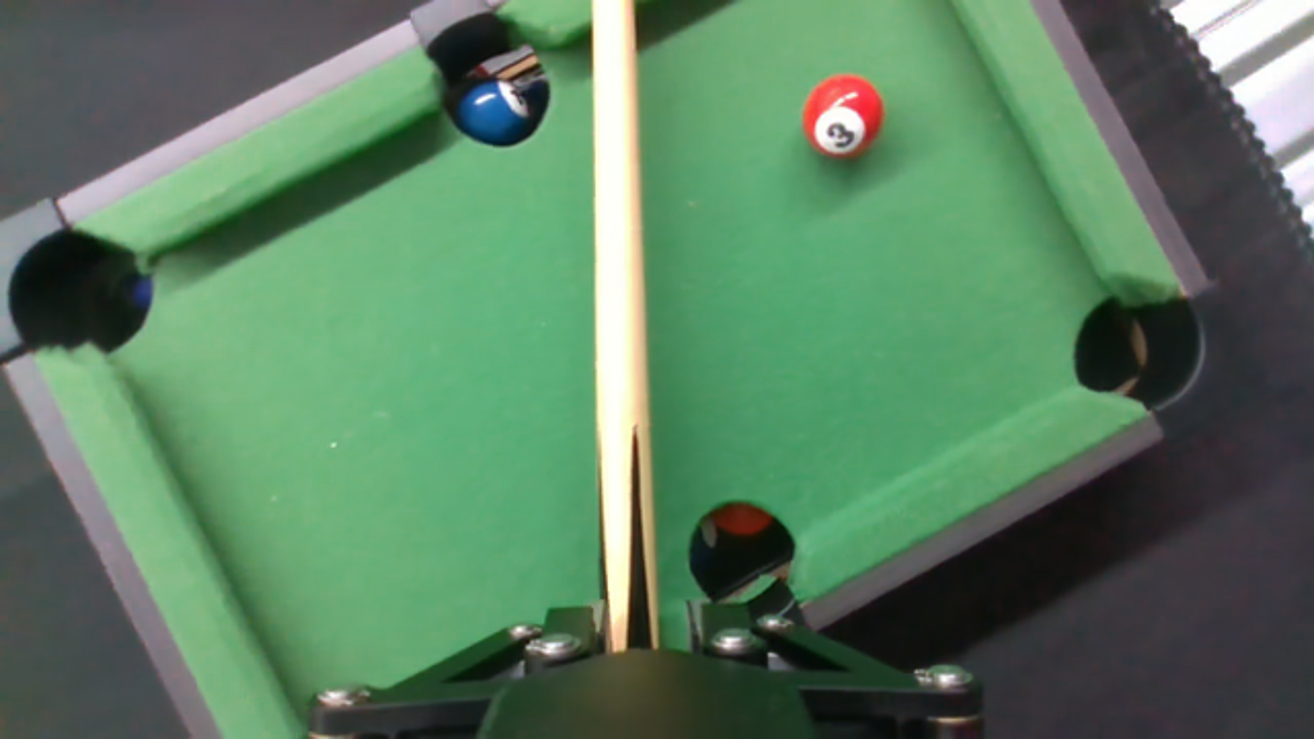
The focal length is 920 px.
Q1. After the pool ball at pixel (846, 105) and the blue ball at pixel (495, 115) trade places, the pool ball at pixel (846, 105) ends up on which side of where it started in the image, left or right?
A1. left

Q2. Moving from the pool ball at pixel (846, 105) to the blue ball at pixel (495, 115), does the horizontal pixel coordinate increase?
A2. no

